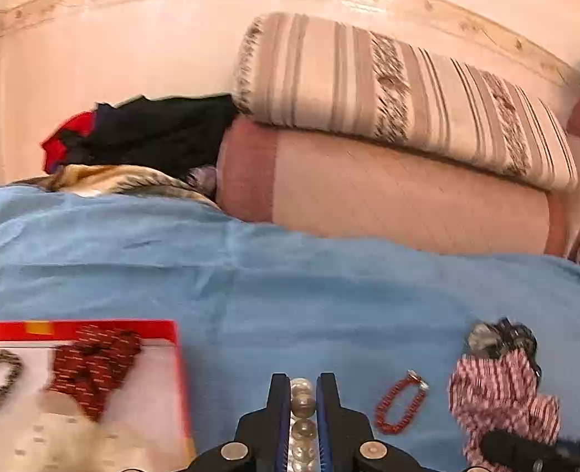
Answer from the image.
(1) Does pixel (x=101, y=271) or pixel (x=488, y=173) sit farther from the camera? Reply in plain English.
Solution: Ranking pixel (x=101, y=271) and pixel (x=488, y=173) by depth, the farther comes out as pixel (x=488, y=173).
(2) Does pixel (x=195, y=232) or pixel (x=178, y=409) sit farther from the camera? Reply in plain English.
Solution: Ranking pixel (x=195, y=232) and pixel (x=178, y=409) by depth, the farther comes out as pixel (x=195, y=232).
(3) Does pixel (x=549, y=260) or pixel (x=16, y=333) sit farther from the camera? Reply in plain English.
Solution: Ranking pixel (x=549, y=260) and pixel (x=16, y=333) by depth, the farther comes out as pixel (x=549, y=260).
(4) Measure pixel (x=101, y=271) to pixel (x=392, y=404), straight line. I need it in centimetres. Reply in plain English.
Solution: The distance of pixel (x=101, y=271) from pixel (x=392, y=404) is about 35.6 cm.
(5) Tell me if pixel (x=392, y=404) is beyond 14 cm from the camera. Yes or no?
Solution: Yes.
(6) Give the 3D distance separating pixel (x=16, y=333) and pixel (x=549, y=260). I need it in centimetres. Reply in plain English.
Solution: The segment joining pixel (x=16, y=333) and pixel (x=549, y=260) has a length of 92.0 cm.
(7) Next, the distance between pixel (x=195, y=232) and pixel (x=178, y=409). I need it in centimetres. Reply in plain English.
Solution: A straight line from pixel (x=195, y=232) to pixel (x=178, y=409) would be 32.6 cm long.
